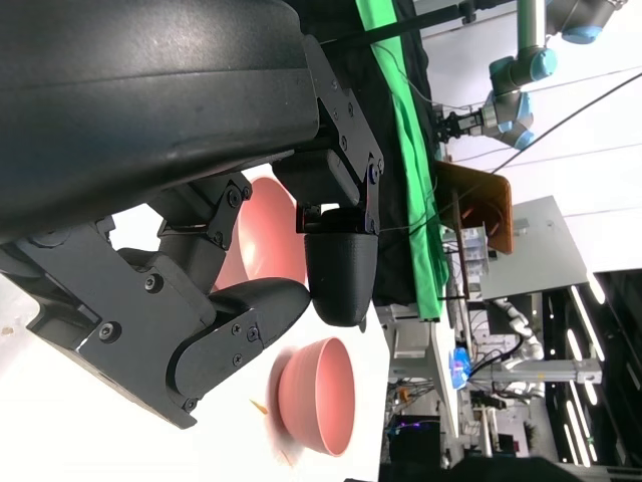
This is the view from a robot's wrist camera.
Operator: Give the depth of the spot at (446, 287) relative to the camera. In feet, please.
Robot: 4.3
Operator: Give the depth of the spot at (15, 372) relative to the camera. In feet, please.
Robot: 0.6
Operator: Give the depth of the spot at (515, 271) relative to the camera. In feet, please.
Robot: 5.0
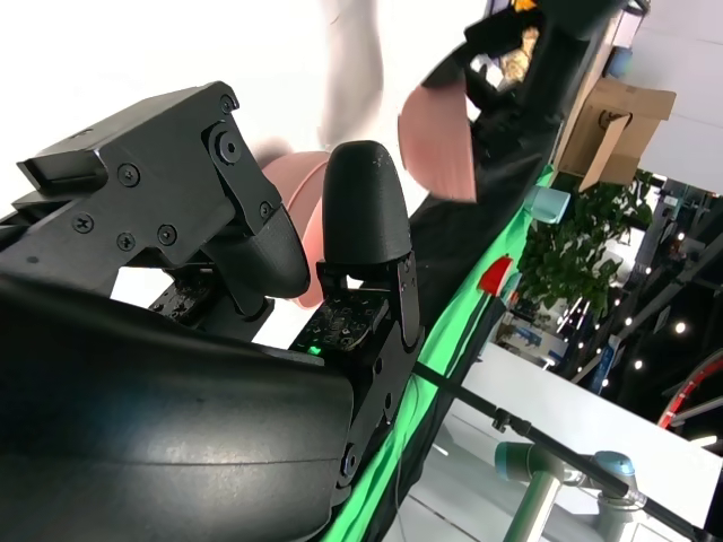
Operator: Give the depth of the spot at (491, 226) relative to the camera. In feet, please.
Robot: 3.1
Operator: Give the depth of the spot at (568, 405) relative to the camera. In feet, please.
Robot: 5.6
Operator: Give the depth of the spot at (515, 237) relative to the camera. In feet, please.
Robot: 3.4
